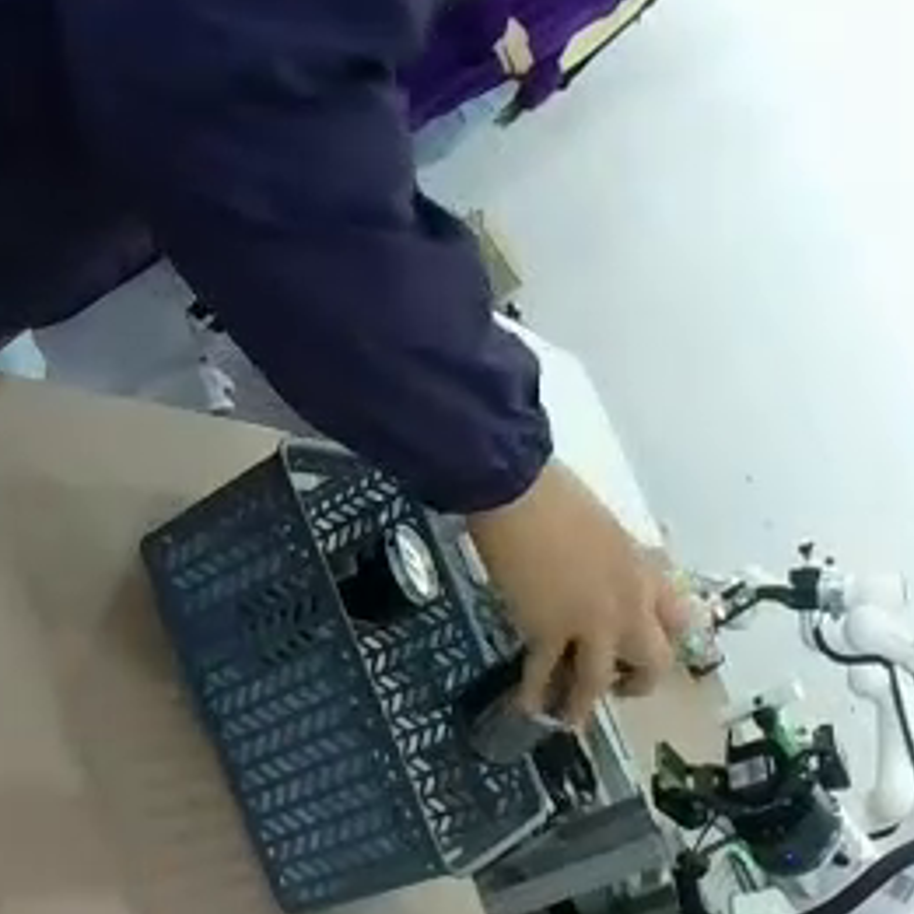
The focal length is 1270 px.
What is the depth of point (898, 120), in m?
3.551
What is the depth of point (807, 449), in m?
3.722
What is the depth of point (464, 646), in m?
1.002
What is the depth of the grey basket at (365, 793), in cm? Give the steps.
Actual span ~ 27.3 cm
Edges: (266, 463), (437, 874)
Span in pixels = sqrt((437 - 266)**2 + (874 - 463)**2) = 445 px
Depth = focal length * actual span / span in pixels = 1270 * 27.3 / 445 = 77.9 cm
